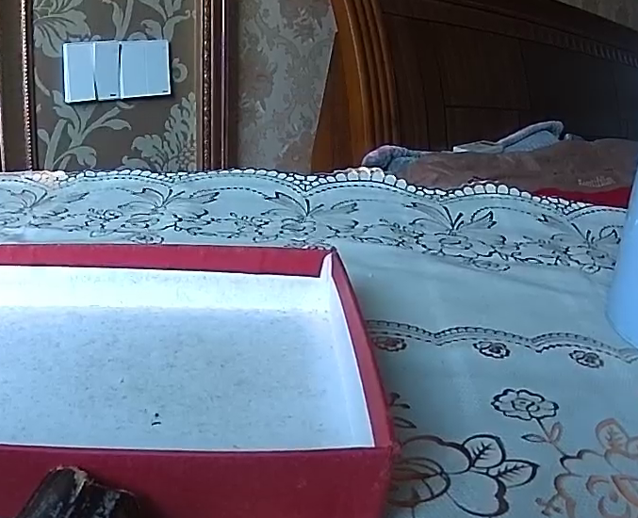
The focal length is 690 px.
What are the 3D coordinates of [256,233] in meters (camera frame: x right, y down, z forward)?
(-0.046, -0.019, 0.521)

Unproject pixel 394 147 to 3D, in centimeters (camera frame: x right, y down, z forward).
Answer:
(13.9, -20.6, 127.6)

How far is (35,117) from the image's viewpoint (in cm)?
93.3

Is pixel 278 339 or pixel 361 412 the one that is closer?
pixel 361 412

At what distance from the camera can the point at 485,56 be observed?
1.521m

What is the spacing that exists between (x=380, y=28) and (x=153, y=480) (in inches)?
47.26

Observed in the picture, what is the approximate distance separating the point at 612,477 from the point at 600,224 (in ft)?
1.394

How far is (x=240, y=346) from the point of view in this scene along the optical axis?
328 mm

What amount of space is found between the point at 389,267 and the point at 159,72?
0.719 m

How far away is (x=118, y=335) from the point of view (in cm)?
33.1

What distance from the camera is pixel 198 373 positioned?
0.983ft

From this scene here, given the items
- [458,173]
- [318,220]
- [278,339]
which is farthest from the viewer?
[458,173]

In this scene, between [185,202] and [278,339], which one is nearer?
[278,339]

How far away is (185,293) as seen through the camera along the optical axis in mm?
367

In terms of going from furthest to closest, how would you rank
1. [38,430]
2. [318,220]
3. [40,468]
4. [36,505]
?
[318,220]
[38,430]
[40,468]
[36,505]

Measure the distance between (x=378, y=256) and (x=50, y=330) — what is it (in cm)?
22.5

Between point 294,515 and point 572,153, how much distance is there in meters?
1.488

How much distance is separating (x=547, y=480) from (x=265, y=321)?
0.555 ft

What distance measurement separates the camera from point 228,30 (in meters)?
1.127

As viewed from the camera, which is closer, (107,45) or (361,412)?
(361,412)

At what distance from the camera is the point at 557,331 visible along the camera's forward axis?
1.251ft

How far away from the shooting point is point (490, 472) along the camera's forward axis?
24.6 cm

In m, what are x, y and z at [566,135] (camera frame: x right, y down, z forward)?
(0.663, -0.346, 1.791)
